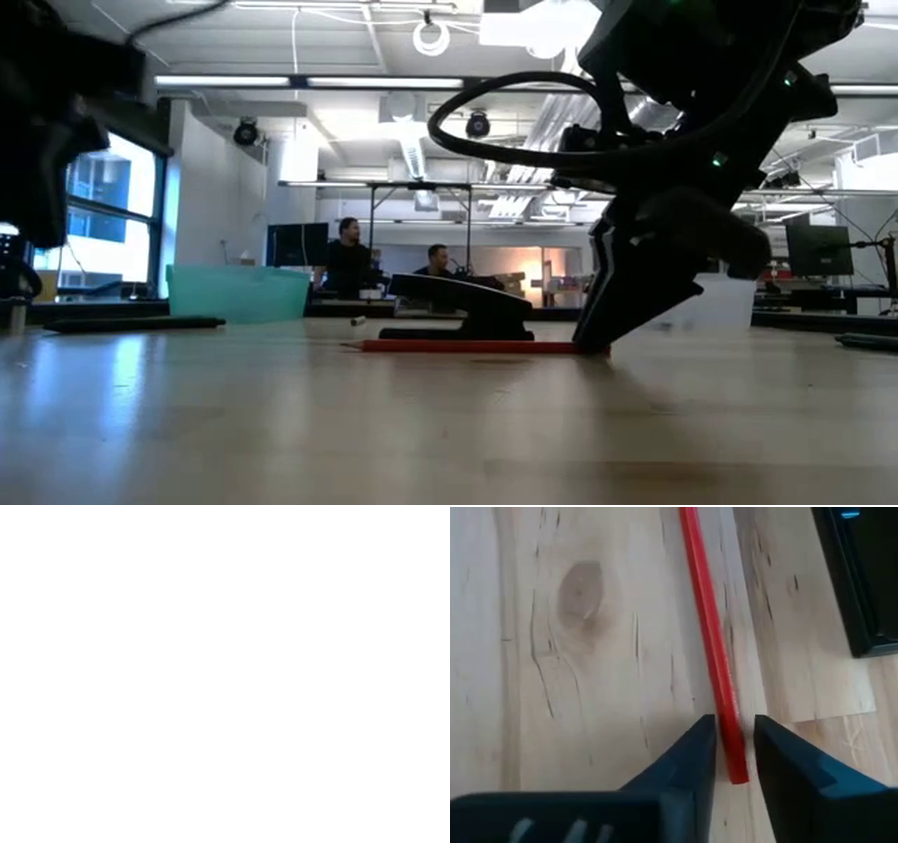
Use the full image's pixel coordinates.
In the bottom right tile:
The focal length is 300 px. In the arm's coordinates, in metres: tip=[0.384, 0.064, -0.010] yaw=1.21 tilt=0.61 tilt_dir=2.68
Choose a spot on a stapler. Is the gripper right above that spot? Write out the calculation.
Stapler: pixel (894, 576)
Spot straight below the gripper: (737, 726)
Gap right in the image ≈ 0.048 m
Gap up in the image ≈ 0.047 m
Image right, in the arm's axes = (cos(yaw), sin(yaw)) = (cos(1.21), sin(1.21)) = (0.353, 0.936)
Image up, in the arm's axes = (-sin(yaw), cos(yaw)) = (-0.936, 0.353)
Move = gap right * image right + gap up * image up = 0.048 * (0.353, 0.936) + 0.047 * (-0.936, 0.353) = (-0.027, 0.062) m
New position = tip + move = (0.384, 0.064) + (-0.027, 0.062) = (0.357, 0.126) m
Distance to move = sqrt((-0.027)^2 + 0.062^2) = 0.068 m
Lined up (within 0.02 m)? 0.068 >= 0.02, so no
